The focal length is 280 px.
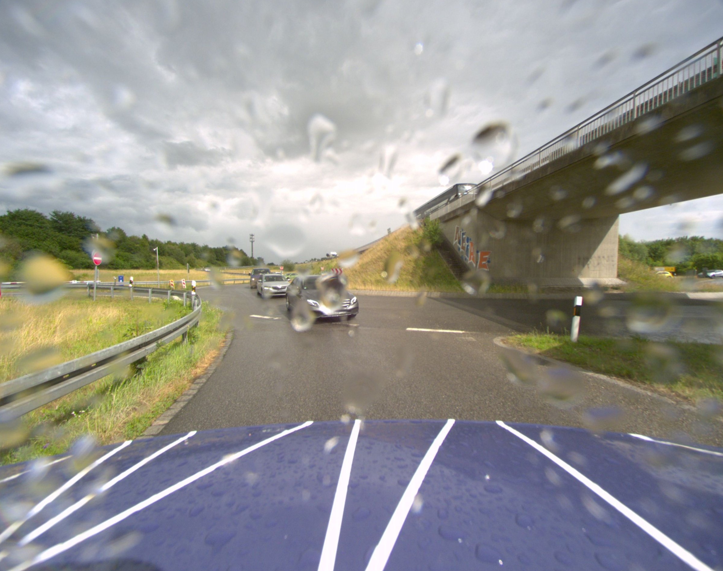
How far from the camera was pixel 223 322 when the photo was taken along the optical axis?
863cm

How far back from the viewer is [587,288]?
2010cm

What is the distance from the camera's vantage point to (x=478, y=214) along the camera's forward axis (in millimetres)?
20113

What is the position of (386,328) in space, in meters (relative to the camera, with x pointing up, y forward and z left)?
(-1.31, 8.36, -0.74)

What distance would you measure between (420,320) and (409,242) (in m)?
16.9

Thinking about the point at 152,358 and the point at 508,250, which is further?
the point at 508,250

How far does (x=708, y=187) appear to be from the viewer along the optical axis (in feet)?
41.5

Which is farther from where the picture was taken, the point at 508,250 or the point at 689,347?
the point at 508,250

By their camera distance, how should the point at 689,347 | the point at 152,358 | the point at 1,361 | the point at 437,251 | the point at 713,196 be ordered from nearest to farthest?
the point at 152,358, the point at 1,361, the point at 689,347, the point at 713,196, the point at 437,251

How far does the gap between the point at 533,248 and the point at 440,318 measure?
1530cm

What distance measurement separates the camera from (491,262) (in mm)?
20420

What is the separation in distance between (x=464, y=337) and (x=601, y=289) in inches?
745

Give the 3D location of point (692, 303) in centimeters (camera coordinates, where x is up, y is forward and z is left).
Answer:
(-84, 1286, -1523)

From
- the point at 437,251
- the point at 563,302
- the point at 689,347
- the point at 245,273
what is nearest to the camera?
the point at 689,347

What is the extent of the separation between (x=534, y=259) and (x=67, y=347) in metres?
24.8

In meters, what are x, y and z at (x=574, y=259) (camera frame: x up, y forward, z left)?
(2.00, 20.98, -16.11)

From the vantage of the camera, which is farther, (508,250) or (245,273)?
(245,273)

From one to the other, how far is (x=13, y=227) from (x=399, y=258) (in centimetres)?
10444

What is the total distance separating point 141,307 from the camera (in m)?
14.2

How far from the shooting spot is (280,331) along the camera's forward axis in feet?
26.7

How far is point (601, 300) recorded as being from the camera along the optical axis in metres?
13.8

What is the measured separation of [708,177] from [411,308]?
12.8 metres

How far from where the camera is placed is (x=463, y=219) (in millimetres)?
22333
